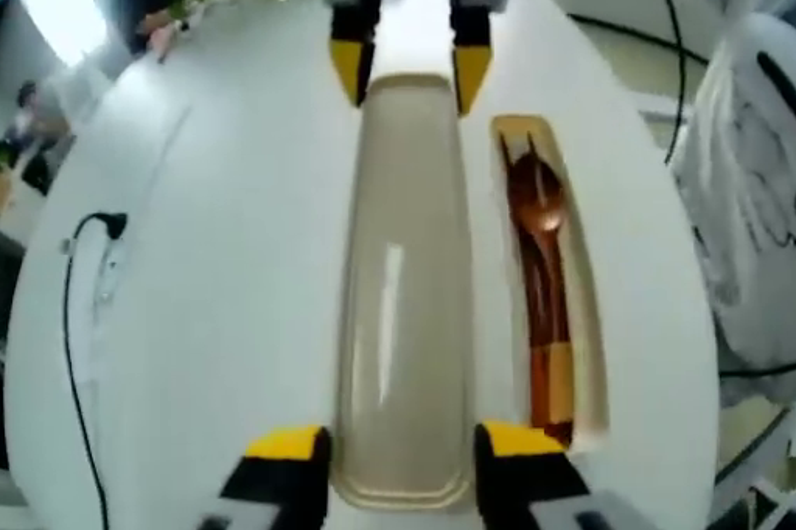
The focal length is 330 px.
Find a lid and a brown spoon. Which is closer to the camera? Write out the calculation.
Lid: pixel (403, 288), depth ≈ 13.6 cm
Brown spoon: pixel (535, 195), depth ≈ 19.5 cm
Compare the depths: 13.6 < 19.5
Closer: lid
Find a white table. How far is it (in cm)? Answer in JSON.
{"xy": [209, 303], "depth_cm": 22.9}
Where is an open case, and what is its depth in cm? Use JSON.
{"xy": [593, 350], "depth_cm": 16.9}
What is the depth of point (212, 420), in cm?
19.7
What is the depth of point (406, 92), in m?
0.178
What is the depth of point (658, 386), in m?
0.164
